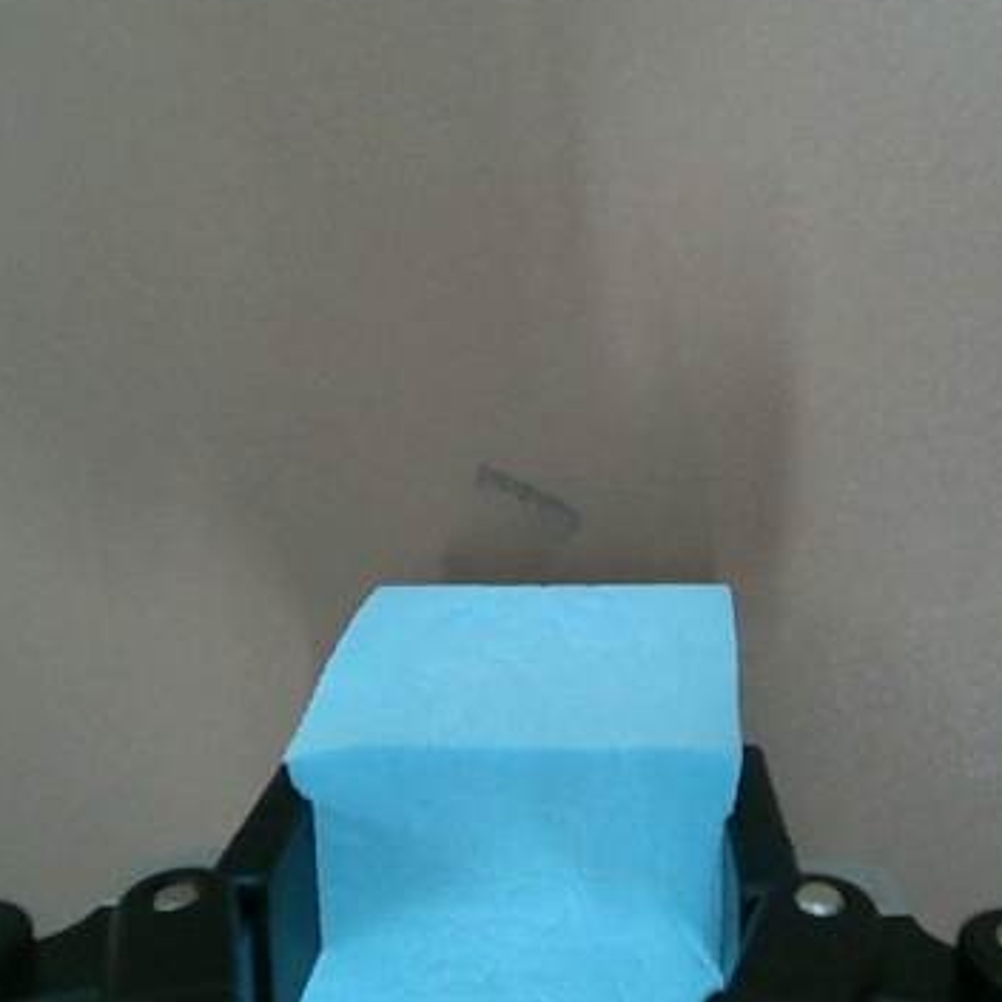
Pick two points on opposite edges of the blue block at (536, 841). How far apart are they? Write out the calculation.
Real size ≈ 5.0 cm
Edges: (317, 841), (721, 841)
Apparent size = 721 − 317 = 404 px
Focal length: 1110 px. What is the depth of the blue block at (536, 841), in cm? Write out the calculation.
Depth = focal length × real size / apparent size = 1110 × 5.0 / 404 = 13.7 cm
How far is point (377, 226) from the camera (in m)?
0.193
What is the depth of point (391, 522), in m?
0.199
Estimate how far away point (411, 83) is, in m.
0.189
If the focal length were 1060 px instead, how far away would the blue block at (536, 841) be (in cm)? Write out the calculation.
Depth = focal length × real size / apparent size = 1060 × 5.0 / 404 = 13.1 cm
